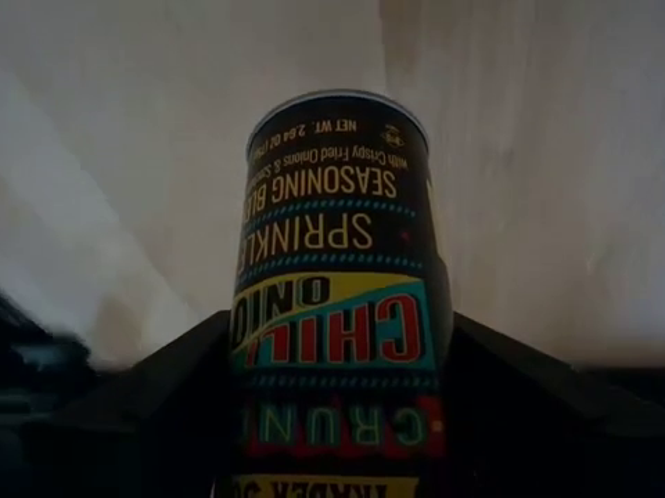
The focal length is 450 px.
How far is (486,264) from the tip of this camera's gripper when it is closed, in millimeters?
139

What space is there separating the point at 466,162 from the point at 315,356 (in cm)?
13.0

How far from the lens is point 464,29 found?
0.463 feet

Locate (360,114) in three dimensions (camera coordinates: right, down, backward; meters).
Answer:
(0.006, -0.028, -0.095)

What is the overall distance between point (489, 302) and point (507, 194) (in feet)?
0.261

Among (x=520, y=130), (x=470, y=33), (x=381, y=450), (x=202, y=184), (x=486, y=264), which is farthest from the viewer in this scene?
(x=486, y=264)

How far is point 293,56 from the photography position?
150 millimetres

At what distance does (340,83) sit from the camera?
15.7 cm

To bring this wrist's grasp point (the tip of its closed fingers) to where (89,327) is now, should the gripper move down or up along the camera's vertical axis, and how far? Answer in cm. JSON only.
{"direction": "down", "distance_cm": 3.7}

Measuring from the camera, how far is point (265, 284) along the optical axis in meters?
0.083

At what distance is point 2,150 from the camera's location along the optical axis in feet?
0.616

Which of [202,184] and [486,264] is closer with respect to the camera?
[202,184]

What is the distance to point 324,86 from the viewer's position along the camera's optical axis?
0.517 feet

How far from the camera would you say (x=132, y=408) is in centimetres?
5.8

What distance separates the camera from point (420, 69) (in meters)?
0.152

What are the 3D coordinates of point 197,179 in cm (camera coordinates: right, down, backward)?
(-5.9, -3.1, -19.4)

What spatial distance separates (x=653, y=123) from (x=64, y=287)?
306mm

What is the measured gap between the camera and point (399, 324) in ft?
0.254

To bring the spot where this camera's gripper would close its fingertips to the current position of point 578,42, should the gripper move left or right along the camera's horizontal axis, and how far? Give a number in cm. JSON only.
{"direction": "right", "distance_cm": 7.2}

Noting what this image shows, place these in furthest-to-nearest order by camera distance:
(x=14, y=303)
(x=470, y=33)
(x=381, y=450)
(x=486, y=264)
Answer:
1. (x=14, y=303)
2. (x=486, y=264)
3. (x=470, y=33)
4. (x=381, y=450)

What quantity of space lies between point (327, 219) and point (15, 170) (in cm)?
18.6

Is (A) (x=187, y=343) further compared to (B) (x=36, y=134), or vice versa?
(B) (x=36, y=134)

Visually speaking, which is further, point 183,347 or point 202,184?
point 202,184

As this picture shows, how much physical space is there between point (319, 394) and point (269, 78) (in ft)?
0.394

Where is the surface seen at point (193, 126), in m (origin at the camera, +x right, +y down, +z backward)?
(-0.055, -0.048, -0.174)

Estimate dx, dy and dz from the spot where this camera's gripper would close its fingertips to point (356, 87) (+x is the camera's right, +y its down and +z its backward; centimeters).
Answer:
(0.5, -7.5, -4.8)

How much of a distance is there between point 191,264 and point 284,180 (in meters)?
0.169
